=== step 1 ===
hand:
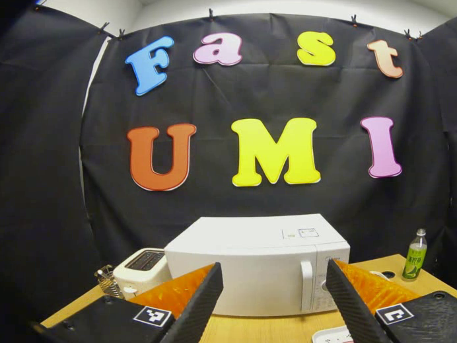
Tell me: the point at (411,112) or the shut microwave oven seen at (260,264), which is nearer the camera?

shut microwave oven seen at (260,264)

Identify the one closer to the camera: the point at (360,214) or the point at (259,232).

point at (259,232)

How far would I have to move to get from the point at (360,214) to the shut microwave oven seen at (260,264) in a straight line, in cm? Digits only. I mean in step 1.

60.2

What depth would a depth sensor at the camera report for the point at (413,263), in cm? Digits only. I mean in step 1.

38.7

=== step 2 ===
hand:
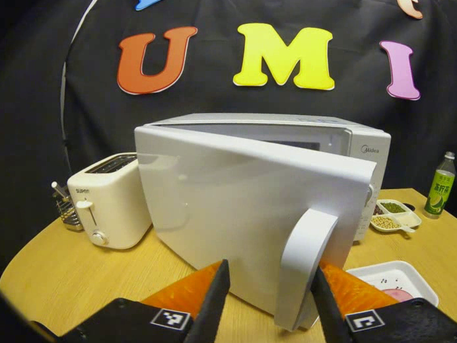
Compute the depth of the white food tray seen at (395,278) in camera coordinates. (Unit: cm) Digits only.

23.0

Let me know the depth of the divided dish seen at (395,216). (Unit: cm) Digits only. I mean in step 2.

40.1

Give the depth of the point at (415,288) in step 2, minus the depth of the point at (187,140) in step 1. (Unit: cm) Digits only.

-67.8

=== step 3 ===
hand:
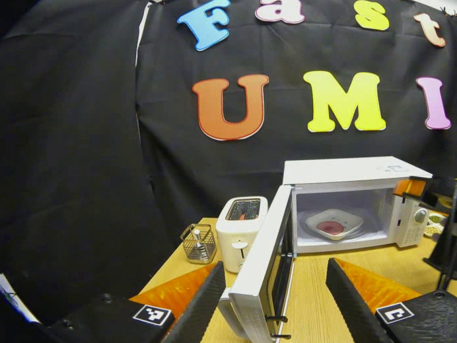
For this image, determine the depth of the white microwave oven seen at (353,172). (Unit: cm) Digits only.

49.9

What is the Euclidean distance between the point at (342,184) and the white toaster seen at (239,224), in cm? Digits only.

27.2

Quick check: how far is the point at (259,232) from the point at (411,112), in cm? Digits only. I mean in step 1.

95.3

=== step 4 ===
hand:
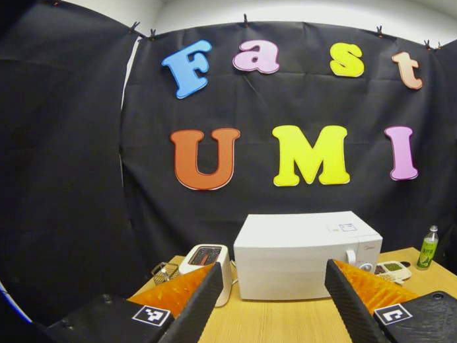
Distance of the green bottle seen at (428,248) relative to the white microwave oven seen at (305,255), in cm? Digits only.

50.6

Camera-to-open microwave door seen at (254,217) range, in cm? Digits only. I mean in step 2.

16.6

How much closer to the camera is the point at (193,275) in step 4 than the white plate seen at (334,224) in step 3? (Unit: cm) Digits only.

45.9

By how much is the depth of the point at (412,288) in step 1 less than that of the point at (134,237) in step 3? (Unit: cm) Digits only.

49.3

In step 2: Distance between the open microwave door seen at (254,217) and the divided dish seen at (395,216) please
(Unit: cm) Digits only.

46.9

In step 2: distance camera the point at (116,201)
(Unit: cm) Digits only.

34.4

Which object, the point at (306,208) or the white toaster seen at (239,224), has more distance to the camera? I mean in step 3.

point at (306,208)

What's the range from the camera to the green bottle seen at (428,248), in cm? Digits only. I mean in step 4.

44.9

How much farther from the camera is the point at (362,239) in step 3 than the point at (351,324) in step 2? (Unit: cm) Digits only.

43.5

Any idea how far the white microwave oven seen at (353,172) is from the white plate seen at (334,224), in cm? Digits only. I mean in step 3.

20.9

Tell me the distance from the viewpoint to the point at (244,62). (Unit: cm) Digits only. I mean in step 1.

84.8

